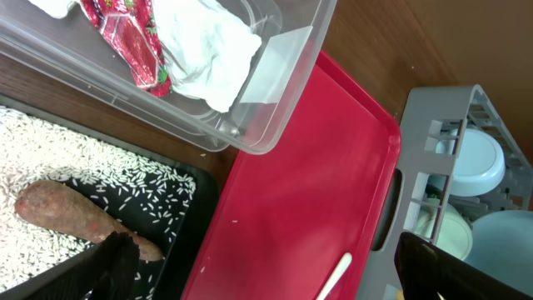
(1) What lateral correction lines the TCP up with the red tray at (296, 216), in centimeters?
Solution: 4.1 centimeters to the right
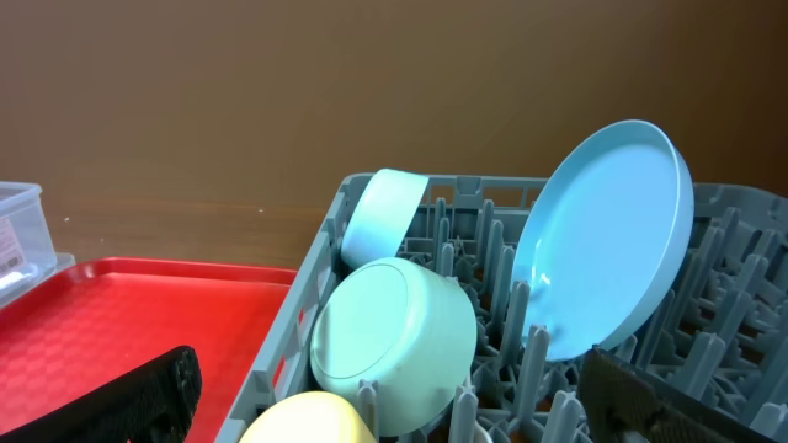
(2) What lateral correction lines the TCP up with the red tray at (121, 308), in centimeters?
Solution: 27.8 centimeters to the left
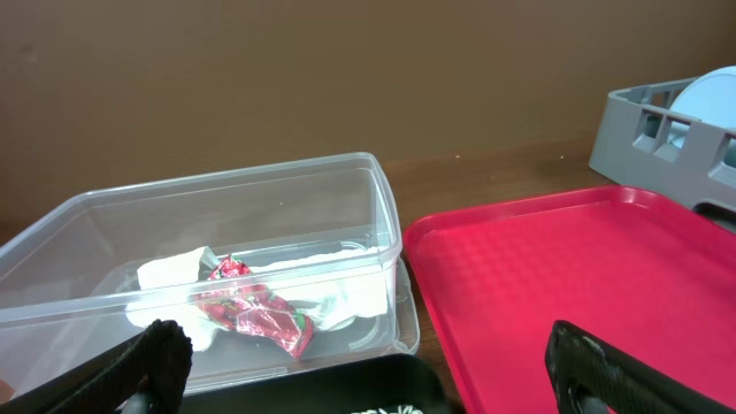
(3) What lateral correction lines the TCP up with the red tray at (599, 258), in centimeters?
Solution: 22.3 centimeters to the right
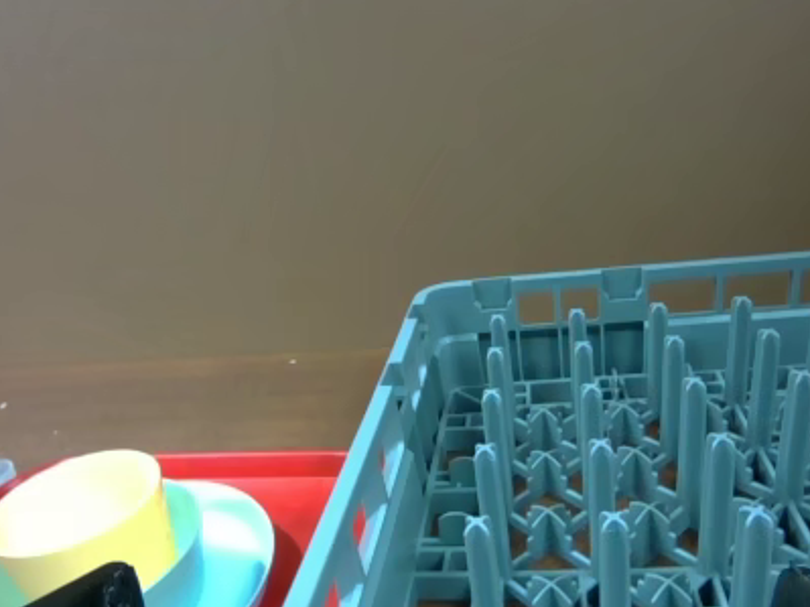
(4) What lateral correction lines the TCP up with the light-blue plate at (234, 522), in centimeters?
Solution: 13.3 centimeters to the left
